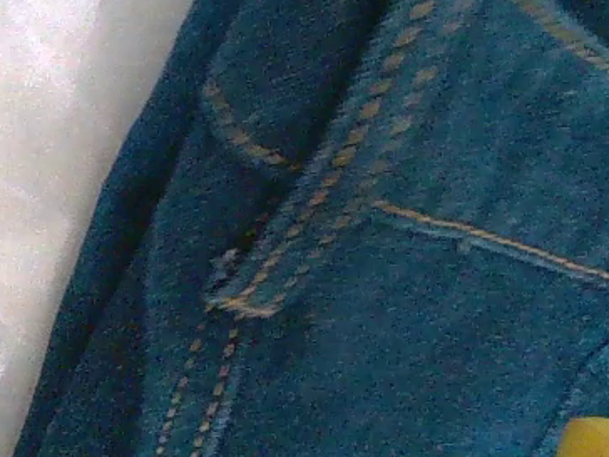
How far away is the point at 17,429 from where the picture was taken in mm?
142

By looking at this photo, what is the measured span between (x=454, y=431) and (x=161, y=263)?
85 mm

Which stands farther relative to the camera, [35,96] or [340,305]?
[340,305]

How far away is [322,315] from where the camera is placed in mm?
146

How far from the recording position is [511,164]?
147 mm

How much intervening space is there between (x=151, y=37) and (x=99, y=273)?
50 mm

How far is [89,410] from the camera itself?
5.39 inches

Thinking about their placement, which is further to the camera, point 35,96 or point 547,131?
point 547,131

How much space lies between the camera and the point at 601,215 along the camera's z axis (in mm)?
158

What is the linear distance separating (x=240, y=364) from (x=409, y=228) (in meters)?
0.046

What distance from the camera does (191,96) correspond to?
0.421 feet

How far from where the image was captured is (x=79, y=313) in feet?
0.442

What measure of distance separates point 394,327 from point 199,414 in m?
0.047

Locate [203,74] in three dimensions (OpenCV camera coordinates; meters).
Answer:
(-0.020, -0.030, 0.127)

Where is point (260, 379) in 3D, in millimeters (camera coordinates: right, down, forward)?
(-10, 33, 144)

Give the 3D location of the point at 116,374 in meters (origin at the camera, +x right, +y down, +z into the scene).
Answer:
(-0.040, 0.031, 0.136)

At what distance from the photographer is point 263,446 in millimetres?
149

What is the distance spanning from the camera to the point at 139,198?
132 mm

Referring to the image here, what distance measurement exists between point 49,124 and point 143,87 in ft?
0.066

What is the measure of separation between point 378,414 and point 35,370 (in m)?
0.079
